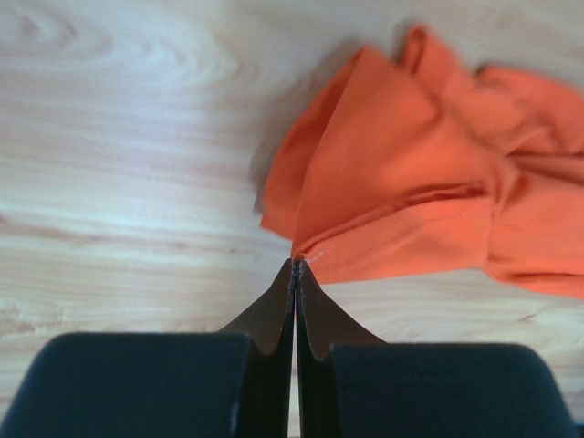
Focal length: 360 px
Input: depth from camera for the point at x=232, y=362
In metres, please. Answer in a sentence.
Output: Relative to the camera, the point at x=232, y=362 sits at a depth of 0.032 m.
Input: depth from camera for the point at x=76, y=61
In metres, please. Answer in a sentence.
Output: Relative to the camera, the point at x=76, y=61 sits at a depth of 0.186 m.
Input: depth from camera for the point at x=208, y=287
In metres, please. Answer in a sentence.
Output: Relative to the camera, the point at x=208, y=287 sits at a depth of 0.277 m.
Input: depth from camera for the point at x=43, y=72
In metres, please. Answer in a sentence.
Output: Relative to the camera, the point at x=43, y=72 sits at a depth of 0.185 m.
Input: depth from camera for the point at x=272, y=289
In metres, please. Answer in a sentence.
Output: Relative to the camera, the point at x=272, y=289 sits at a depth of 0.110 m.
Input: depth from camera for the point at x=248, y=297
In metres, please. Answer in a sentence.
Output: Relative to the camera, the point at x=248, y=297 sits at a depth of 0.290 m.
